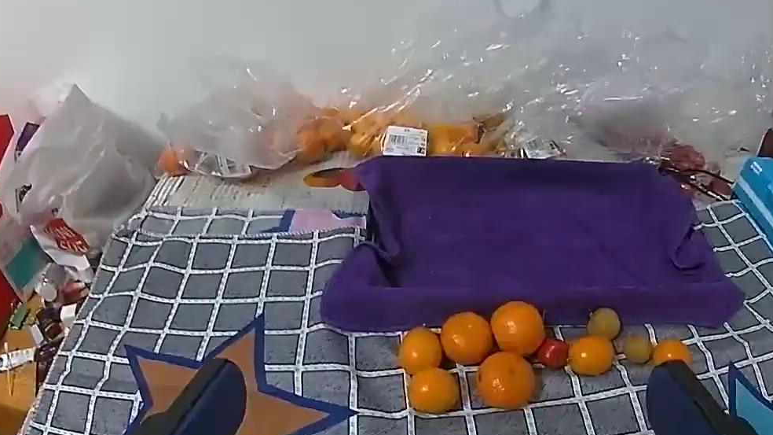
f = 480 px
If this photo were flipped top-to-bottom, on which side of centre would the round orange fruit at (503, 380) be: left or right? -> Right.
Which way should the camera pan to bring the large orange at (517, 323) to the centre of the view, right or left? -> Right.
